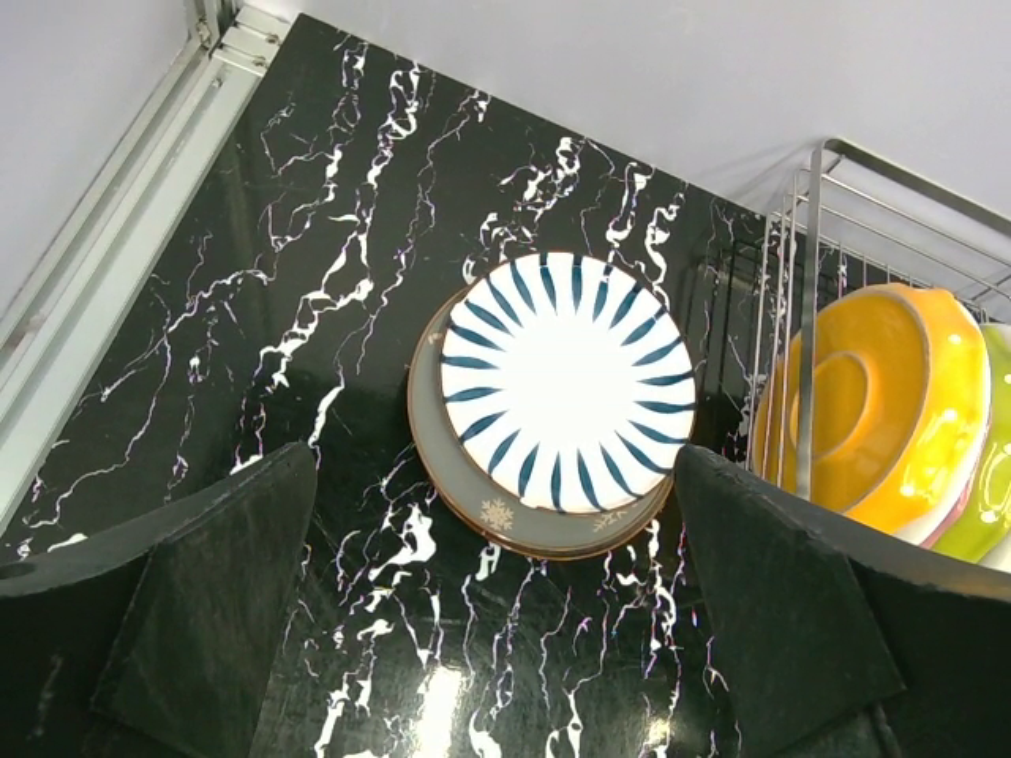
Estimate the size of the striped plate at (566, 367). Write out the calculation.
Real size ≈ 19.7 cm
Opposite edges: (567, 253), (567, 510)
Size in pixels = 510 - 253 = 257 px
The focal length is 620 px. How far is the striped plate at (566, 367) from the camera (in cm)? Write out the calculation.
Depth = focal length * real size / size in pixels = 620 * 19.7 / 257 = 47.5 cm
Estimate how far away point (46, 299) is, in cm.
42.0
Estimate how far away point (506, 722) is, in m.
0.404
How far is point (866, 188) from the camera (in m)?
0.570
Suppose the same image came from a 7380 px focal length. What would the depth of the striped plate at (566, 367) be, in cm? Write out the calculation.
Depth = focal length * real size / size in pixels = 7380 * 19.7 / 257 = 565.7 cm
